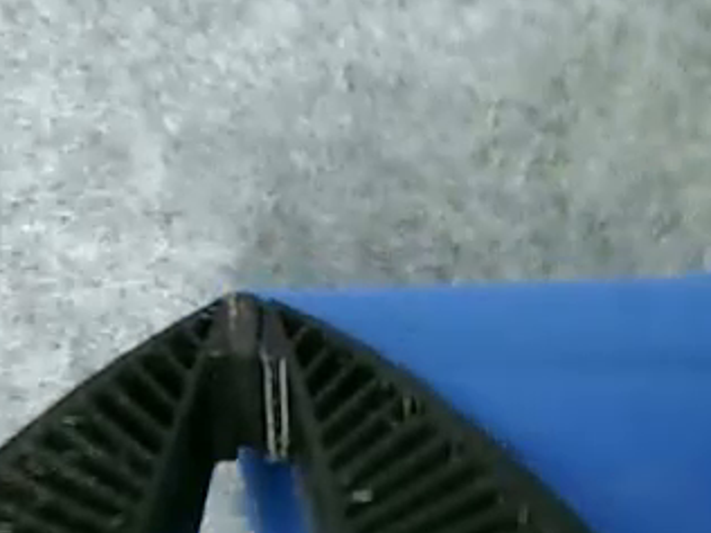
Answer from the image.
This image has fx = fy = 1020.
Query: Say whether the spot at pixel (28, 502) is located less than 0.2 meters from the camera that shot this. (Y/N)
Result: Y
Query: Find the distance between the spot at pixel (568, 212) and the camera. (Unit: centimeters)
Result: 13.9 centimeters
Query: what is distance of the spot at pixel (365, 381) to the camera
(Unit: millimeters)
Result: 116 millimeters
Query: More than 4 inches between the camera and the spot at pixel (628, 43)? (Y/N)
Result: Y
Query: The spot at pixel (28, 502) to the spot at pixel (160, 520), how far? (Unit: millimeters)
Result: 12 millimeters
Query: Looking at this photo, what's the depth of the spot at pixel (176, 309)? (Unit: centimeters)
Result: 13.6 centimeters
